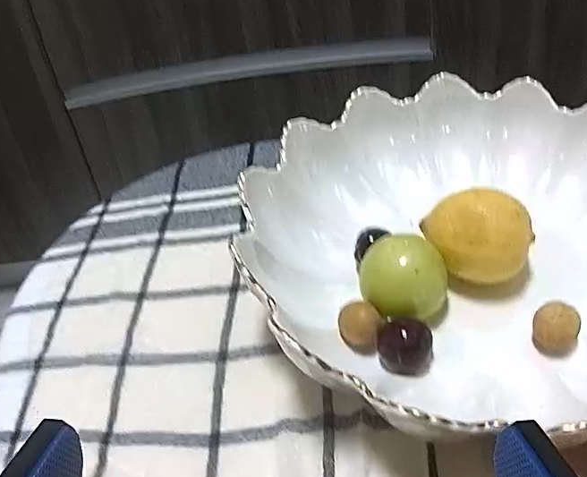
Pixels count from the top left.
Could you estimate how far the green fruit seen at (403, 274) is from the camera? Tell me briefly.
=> 280 millimetres from the camera.
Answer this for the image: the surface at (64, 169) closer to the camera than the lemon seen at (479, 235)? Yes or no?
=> no
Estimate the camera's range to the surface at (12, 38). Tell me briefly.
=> Maybe 758 millimetres.
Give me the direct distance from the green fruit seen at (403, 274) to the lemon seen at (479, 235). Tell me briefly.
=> Straight line: 48 millimetres.
